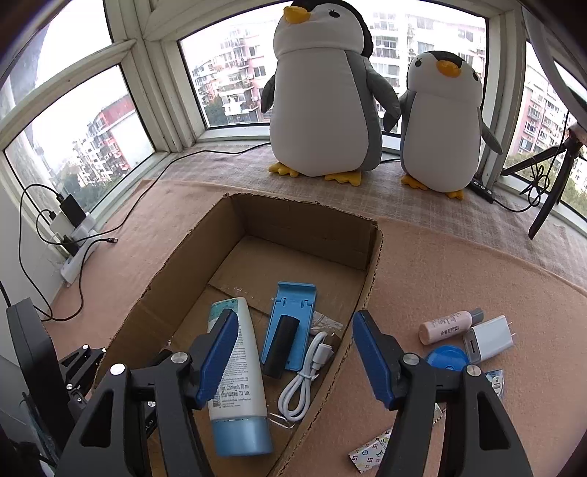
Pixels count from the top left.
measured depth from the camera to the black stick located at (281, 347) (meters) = 0.17
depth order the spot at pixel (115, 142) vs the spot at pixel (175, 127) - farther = spot at pixel (175, 127)
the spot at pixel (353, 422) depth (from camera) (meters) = 0.14
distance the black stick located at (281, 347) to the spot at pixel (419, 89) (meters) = 0.33
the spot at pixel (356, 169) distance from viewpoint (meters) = 0.31
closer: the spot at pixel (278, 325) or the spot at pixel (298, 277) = spot at pixel (278, 325)
